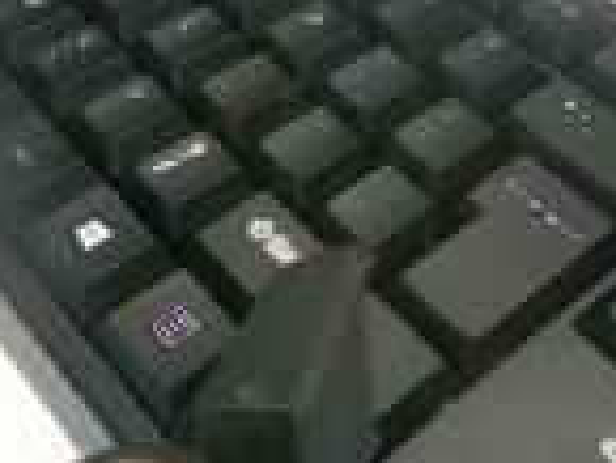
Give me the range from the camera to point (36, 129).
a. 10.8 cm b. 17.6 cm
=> b. 17.6 cm
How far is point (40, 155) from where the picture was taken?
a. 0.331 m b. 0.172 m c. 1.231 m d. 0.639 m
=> b. 0.172 m
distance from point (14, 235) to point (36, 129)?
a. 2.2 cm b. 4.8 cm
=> a. 2.2 cm
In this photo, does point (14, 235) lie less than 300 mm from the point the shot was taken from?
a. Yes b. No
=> a. Yes
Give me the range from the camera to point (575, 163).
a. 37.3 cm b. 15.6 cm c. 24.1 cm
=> b. 15.6 cm
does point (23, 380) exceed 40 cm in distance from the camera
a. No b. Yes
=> a. No
